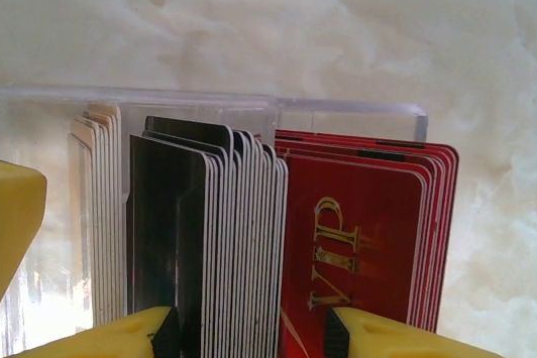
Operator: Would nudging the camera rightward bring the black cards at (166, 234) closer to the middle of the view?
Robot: No.
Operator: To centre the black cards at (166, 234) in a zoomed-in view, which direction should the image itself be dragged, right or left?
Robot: Right.
